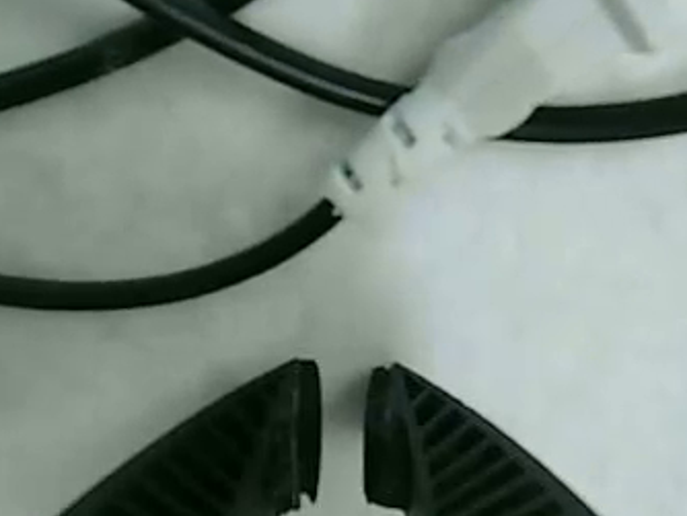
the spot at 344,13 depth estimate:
11 centimetres
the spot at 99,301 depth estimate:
11 centimetres
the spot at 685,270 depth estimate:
12 centimetres
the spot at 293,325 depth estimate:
12 centimetres
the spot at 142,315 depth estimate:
12 centimetres
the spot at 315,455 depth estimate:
12 centimetres
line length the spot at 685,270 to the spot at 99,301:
7 centimetres
